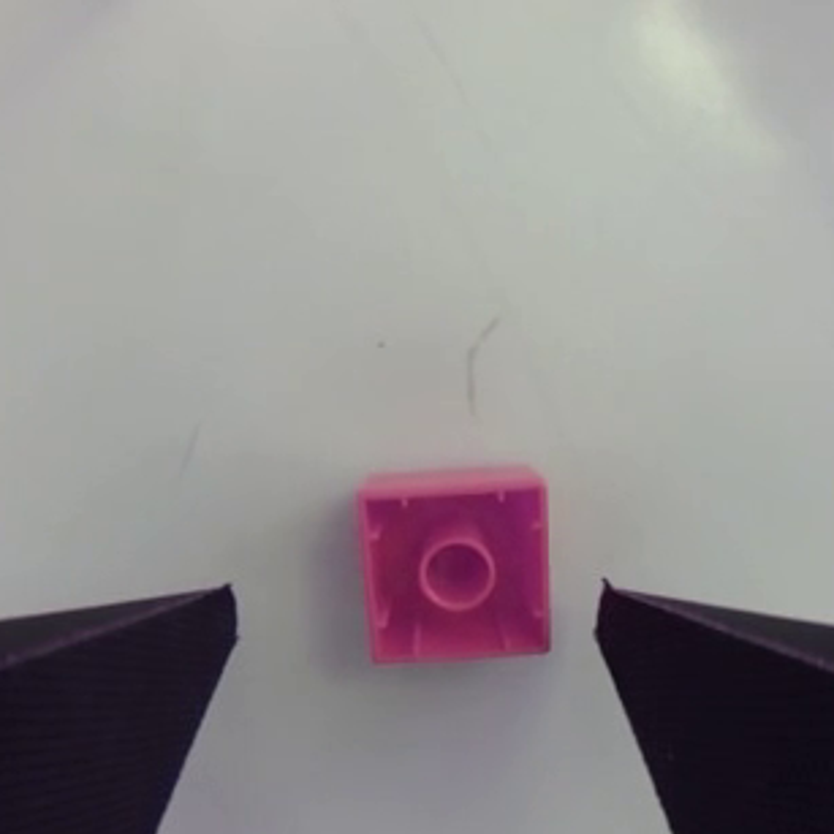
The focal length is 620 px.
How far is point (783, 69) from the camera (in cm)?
11.0
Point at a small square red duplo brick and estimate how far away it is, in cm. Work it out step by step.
Pixel: (455, 520)
Endpoints: (363, 570), (547, 558)
Apparent size = sqrt((547 - 363)**2 + (570 - 558)**2) = 184 px
True size ~ 3.2 cm
Distance from the camera = focal length * true size / apparent size = 620 * 3.2 / 184 = 10.8 cm
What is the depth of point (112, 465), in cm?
12.6
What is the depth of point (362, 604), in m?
0.127
